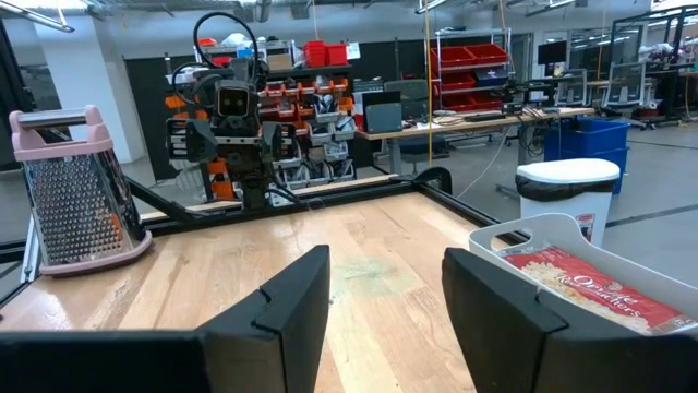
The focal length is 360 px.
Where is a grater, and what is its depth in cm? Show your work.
Pixel: (75, 207)
Edges: (64, 111), (98, 270)
Size in the image = sqrt((98 - 64)**2 + (270 - 111)**2) = 163 px
Real size ~ 24.7 cm
Depth = focal length * real size / size in the image = 360 * 24.7 / 163 = 54.6 cm
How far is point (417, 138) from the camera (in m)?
2.664
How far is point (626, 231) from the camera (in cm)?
217.1
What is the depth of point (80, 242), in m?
0.553
